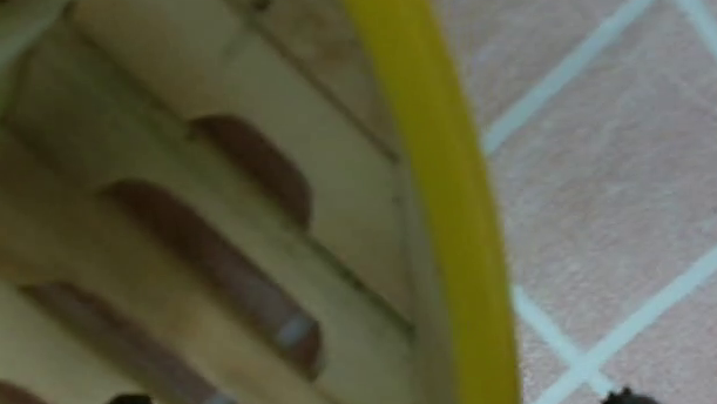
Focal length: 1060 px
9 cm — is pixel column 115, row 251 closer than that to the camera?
No.
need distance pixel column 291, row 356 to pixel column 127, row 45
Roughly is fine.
4 cm.
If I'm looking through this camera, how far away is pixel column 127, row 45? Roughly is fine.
12 cm.
